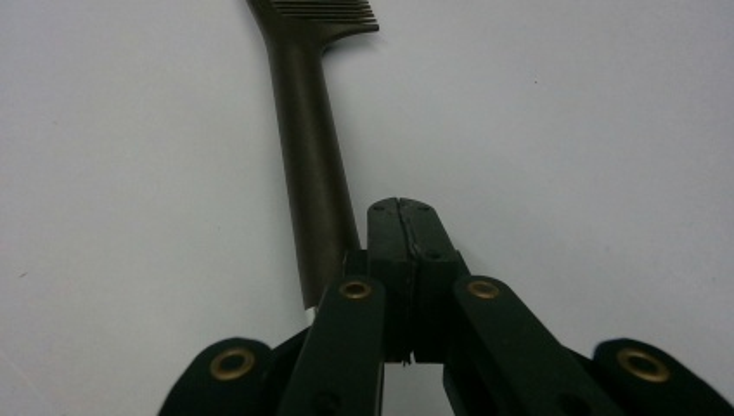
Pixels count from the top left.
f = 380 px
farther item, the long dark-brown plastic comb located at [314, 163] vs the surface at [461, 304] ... The long dark-brown plastic comb located at [314, 163].
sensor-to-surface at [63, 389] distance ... 103 millimetres.
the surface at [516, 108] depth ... 154 millimetres.
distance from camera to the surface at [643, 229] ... 142 millimetres.
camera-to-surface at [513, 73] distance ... 159 millimetres.
